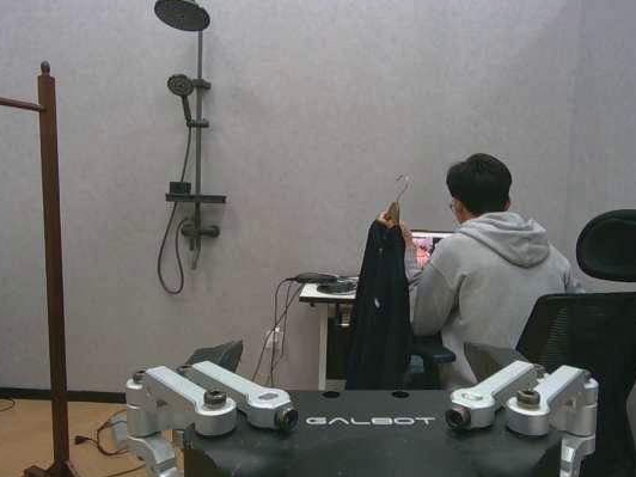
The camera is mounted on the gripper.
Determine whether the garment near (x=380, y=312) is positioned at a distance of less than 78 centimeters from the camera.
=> Nope
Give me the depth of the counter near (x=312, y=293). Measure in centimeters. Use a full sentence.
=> Seen from the camera, the counter near (x=312, y=293) lies at a depth of 183.1 centimeters.
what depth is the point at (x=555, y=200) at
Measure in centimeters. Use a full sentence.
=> The z-distance from the camera to the point at (x=555, y=200) is 214.4 centimeters.
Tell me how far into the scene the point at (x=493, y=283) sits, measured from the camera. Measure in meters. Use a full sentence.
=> In camera coordinates, the point at (x=493, y=283) has a depth of 1.156 meters.
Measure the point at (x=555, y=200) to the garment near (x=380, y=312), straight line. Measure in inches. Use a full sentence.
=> The actual distance between the point at (x=555, y=200) and the garment near (x=380, y=312) is close to 56.4 inches.
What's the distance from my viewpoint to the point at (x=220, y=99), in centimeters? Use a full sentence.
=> The point at (x=220, y=99) sits 214.4 centimeters from the camera.
